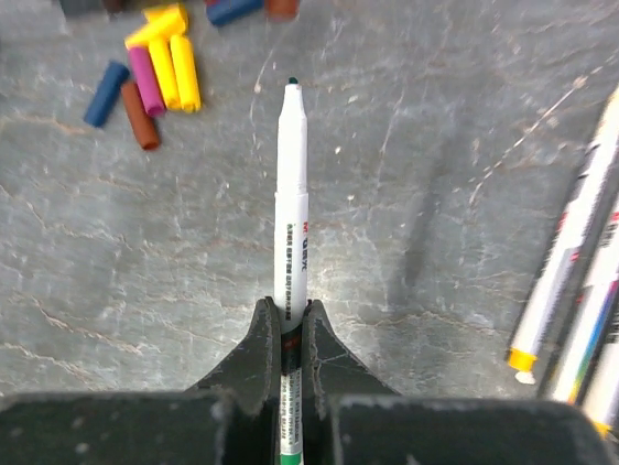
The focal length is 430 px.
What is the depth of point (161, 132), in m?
0.255
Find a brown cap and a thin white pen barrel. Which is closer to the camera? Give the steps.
Brown cap: at (141, 123), depth: about 24.8 cm
Thin white pen barrel: at (601, 281), depth: about 16.9 cm
Compare the depths: 16.9 < 24.8
Closer to the camera: thin white pen barrel
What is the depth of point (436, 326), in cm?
19.6
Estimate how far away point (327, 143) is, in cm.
22.1
